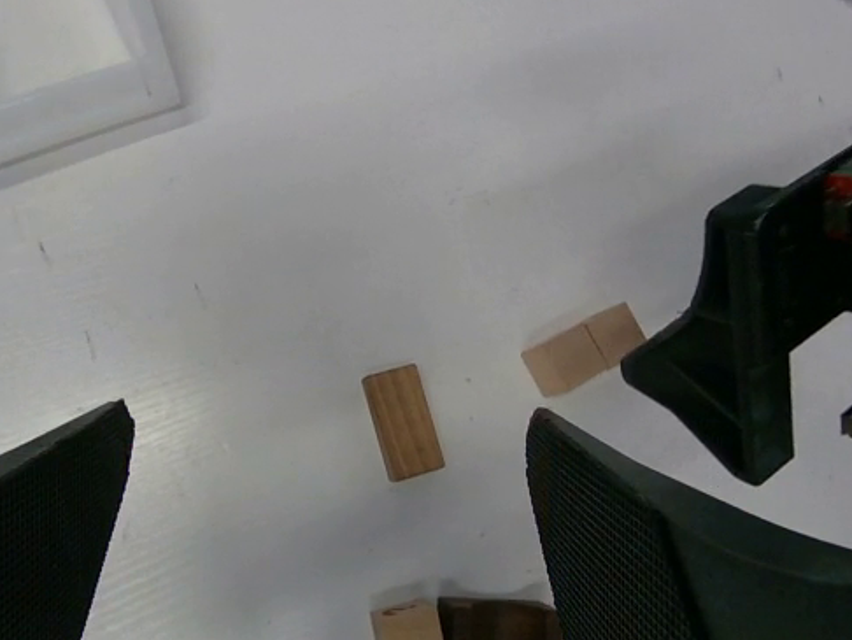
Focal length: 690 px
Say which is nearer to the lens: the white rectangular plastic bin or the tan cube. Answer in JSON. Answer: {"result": "tan cube"}
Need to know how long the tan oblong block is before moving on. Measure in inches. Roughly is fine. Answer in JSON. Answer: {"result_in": 2}
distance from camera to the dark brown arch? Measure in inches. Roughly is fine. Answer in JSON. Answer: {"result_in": 14}
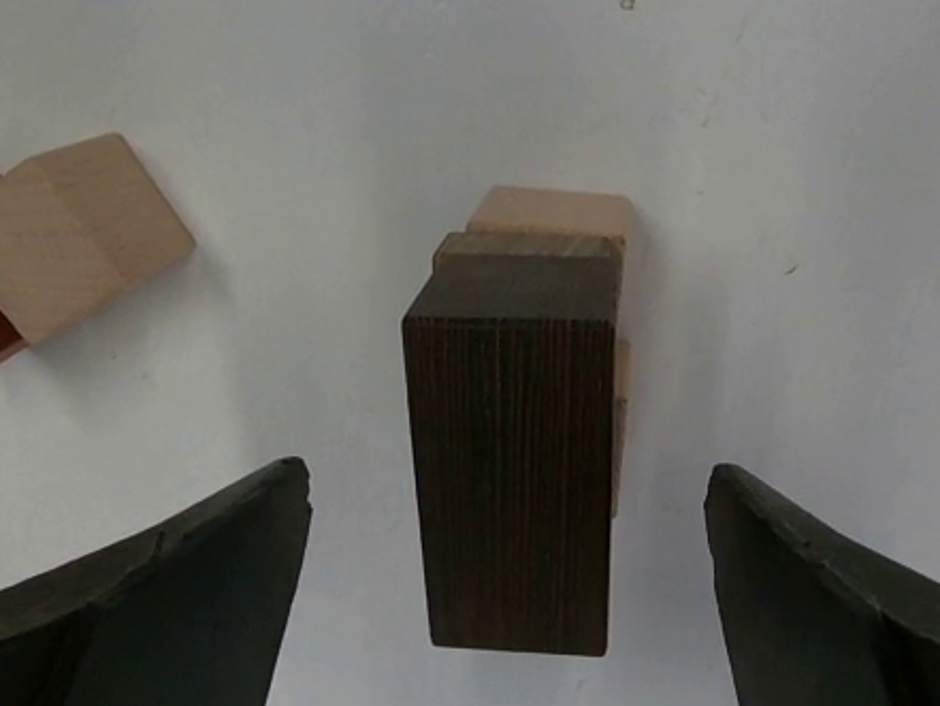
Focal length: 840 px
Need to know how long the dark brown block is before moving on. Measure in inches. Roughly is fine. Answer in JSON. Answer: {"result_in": 3}
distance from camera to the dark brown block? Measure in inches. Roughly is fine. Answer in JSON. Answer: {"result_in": 5}
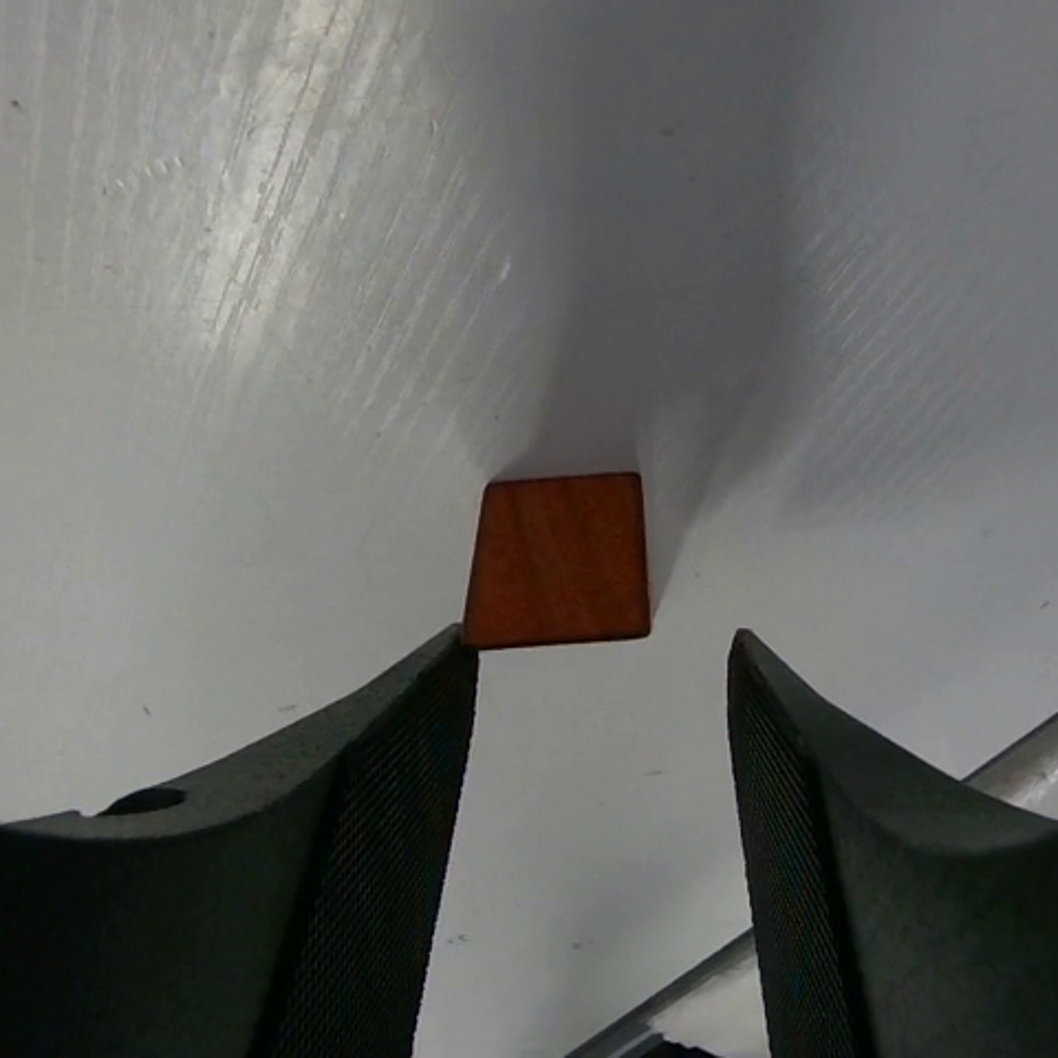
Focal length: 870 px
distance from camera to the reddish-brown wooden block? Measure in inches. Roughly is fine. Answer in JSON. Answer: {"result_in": 6}
